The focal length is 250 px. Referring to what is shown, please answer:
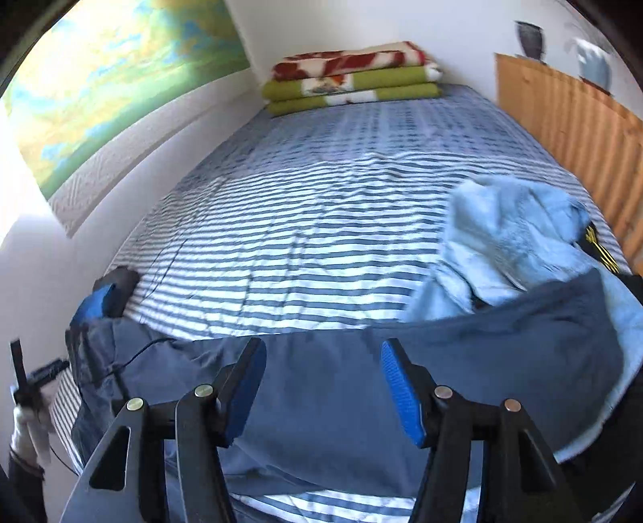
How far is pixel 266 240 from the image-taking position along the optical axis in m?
0.444

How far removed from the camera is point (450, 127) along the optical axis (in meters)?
0.595

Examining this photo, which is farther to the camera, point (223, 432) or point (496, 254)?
point (496, 254)

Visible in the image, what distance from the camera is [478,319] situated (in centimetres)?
21.1

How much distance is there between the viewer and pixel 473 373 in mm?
187

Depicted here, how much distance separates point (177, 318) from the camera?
0.389m

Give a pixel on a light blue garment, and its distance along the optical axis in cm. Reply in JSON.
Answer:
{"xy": [502, 237], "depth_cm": 26.6}

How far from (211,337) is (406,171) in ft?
1.591

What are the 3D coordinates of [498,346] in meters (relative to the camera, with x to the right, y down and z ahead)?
(0.174, 0.069, 0.191)

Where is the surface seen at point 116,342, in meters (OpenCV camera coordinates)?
(-0.412, 0.132, 0.356)

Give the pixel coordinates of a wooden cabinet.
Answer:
(570,120)

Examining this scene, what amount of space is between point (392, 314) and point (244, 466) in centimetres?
24.6

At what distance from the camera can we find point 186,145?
0.848 m

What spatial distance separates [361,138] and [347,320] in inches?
23.04

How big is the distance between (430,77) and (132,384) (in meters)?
1.370

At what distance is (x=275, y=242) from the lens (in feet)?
1.419

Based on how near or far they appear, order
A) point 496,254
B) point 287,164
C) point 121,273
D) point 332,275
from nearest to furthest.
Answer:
point 496,254 < point 332,275 < point 121,273 < point 287,164

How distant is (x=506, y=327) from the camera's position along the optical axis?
0.197 metres

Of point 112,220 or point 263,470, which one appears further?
point 112,220
